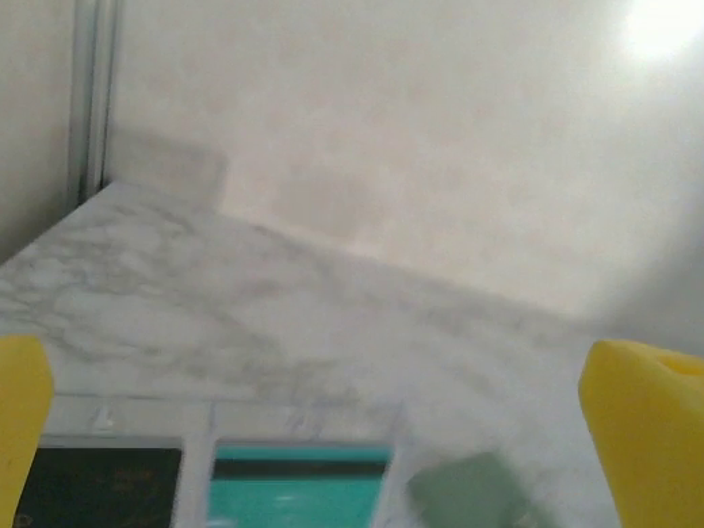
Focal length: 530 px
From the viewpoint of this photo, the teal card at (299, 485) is 24.9 centimeters away.
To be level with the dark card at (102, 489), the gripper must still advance 6.5 centimeters.
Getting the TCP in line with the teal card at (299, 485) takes 0.7 centimeters to the left and 16.7 centimeters down.
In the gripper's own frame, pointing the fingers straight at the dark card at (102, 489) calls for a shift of 9.1 centimeters to the left and 14.6 centimeters down.
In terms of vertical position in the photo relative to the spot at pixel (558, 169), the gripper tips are further down.
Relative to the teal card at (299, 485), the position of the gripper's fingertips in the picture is higher.
